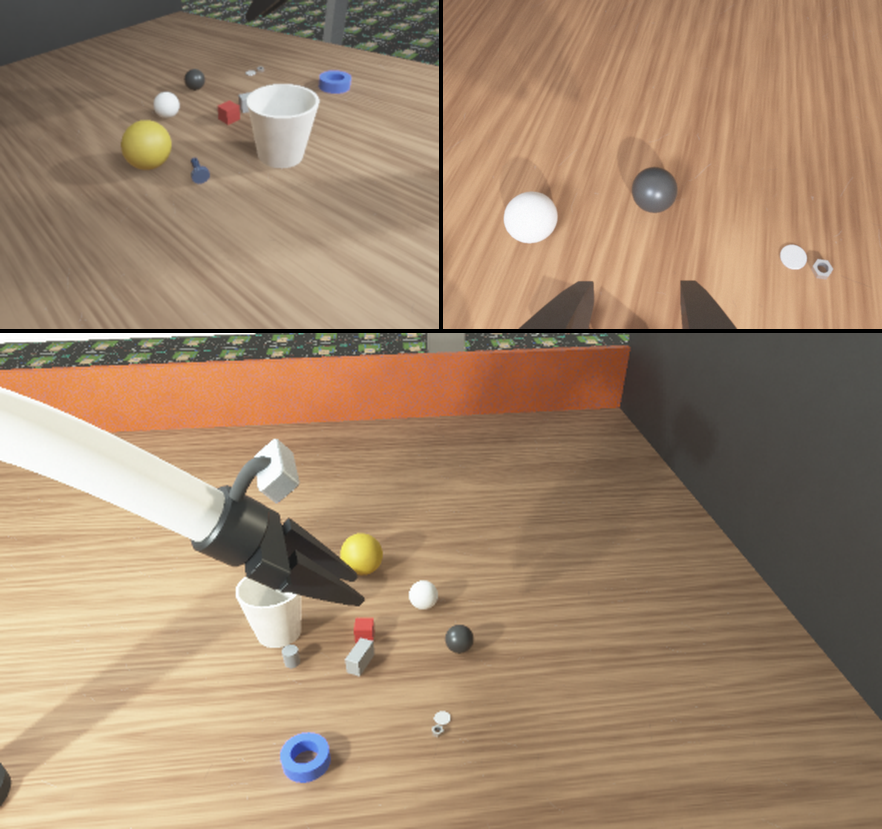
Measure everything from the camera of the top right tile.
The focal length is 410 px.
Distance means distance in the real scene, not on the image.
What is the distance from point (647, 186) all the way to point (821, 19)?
33.1 cm

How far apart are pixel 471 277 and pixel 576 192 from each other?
113 mm

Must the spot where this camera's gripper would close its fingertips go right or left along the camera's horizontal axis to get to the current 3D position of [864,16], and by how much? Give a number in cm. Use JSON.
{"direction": "right", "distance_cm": 25.6}

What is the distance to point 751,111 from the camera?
421mm

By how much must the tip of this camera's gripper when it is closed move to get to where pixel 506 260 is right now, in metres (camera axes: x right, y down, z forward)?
(-0.121, 0.028, 0.171)

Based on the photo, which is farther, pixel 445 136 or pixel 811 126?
pixel 445 136

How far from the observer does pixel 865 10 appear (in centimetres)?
50.4

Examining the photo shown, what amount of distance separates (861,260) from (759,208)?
3.46 inches

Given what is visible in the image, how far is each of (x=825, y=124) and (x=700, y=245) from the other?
0.591 feet

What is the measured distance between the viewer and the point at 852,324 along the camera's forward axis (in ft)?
0.958

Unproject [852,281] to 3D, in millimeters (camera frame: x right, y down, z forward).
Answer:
(145, 89, 310)

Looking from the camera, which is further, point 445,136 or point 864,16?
point 864,16

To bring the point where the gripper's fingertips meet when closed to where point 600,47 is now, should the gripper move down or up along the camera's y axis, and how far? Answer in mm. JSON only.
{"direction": "up", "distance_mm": 200}

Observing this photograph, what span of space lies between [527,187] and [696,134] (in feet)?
0.566

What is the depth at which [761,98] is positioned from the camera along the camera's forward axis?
431mm

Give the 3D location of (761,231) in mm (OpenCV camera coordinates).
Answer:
(83, 56, 341)

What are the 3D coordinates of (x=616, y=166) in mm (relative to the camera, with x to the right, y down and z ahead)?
(-44, 2, 394)

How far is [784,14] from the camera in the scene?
0.513m

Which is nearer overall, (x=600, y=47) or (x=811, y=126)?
(x=811, y=126)

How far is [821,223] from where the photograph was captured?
34.0cm

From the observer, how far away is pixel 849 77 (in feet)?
1.437

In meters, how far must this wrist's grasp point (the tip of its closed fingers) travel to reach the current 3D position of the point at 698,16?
0.432

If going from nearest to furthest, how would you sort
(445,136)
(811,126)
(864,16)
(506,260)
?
1. (506,260)
2. (811,126)
3. (445,136)
4. (864,16)

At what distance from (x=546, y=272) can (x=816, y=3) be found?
456mm

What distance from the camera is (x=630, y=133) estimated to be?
417 millimetres

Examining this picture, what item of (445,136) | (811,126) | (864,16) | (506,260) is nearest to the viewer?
(506,260)

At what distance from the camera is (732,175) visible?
37.7 centimetres
